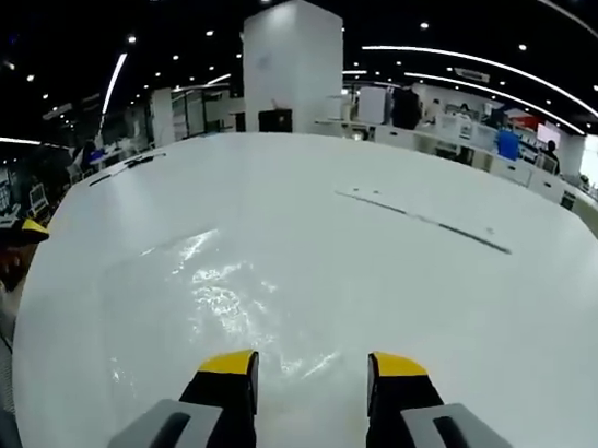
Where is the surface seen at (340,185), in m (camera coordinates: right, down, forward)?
(0.077, -0.073, 0.427)

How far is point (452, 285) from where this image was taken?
0.19 meters

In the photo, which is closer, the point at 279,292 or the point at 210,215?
the point at 279,292

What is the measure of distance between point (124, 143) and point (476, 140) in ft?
19.57

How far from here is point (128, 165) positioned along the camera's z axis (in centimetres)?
90.1

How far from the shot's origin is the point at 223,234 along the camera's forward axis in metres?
0.28

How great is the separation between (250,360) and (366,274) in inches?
5.89

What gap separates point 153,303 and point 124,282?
66mm

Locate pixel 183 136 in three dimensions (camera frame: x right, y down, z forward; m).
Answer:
(-3.040, -2.350, 5.240)

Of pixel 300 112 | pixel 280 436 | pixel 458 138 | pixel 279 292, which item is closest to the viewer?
pixel 280 436

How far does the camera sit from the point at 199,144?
110.9 cm

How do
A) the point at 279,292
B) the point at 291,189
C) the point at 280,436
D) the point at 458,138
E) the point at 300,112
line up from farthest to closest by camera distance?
the point at 300,112, the point at 458,138, the point at 291,189, the point at 279,292, the point at 280,436

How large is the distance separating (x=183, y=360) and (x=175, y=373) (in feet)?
0.04

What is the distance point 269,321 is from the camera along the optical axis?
16.6cm

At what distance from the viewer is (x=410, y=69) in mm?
4142

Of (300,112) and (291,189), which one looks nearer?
(291,189)

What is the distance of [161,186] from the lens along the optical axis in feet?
1.65

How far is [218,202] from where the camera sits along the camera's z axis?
14.81 inches

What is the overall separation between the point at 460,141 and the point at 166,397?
7.816 ft

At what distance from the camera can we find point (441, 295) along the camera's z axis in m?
0.18

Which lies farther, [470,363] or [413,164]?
[413,164]

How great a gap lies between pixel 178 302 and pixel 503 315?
0.31m

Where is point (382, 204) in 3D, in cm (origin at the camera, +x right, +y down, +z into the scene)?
(13.0, -3.1, 34.8)
